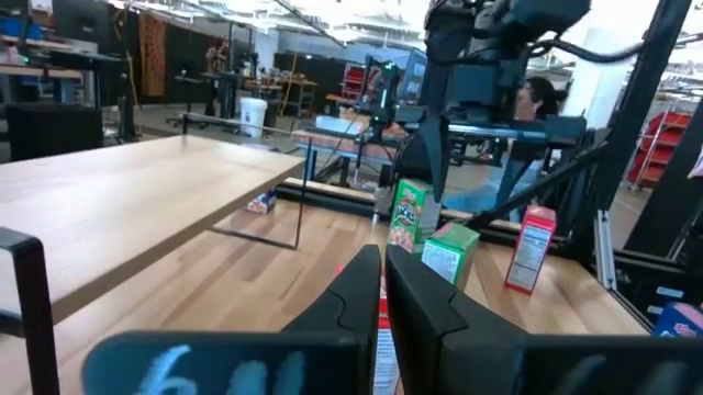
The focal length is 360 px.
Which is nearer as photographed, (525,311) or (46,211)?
(46,211)

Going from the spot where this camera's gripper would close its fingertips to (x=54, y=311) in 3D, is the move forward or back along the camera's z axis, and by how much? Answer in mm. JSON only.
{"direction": "forward", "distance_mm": 53}

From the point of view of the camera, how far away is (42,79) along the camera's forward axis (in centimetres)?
312.2

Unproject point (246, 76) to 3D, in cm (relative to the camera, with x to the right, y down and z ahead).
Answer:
(-129.9, -151.2, 429.9)

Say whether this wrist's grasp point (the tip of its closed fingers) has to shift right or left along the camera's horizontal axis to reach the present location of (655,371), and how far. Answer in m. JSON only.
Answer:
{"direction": "right", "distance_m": 0.021}

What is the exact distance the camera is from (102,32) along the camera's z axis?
11.634 ft

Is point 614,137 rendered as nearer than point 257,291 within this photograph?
No

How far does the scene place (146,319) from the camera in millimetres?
362

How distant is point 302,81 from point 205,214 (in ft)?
13.91

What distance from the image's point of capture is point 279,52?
4.36 meters

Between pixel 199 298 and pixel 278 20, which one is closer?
pixel 199 298

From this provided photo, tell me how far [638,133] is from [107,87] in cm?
424.2

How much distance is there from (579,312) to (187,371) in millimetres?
609

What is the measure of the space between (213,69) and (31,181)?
4.61 meters

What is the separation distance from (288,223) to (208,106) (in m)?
4.33

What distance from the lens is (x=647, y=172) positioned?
3.76m

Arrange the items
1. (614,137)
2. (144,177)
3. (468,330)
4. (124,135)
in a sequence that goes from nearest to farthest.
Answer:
(468,330) < (144,177) < (614,137) < (124,135)

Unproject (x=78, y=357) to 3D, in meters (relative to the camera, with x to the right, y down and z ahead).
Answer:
(-0.240, 0.136, 0.307)

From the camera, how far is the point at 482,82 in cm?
33.6

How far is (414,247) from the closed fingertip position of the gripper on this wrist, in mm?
490

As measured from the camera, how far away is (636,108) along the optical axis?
2.021 feet

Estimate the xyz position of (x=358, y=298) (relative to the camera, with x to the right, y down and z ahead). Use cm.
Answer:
(0.1, 1.9, 7.0)

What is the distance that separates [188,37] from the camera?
13.746 ft

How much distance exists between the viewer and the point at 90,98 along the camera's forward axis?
3.42 metres

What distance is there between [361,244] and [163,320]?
0.34 meters

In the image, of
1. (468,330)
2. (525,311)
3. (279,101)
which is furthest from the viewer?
(279,101)

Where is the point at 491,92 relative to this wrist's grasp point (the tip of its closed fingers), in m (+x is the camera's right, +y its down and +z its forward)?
(0.121, -0.122, 0.227)
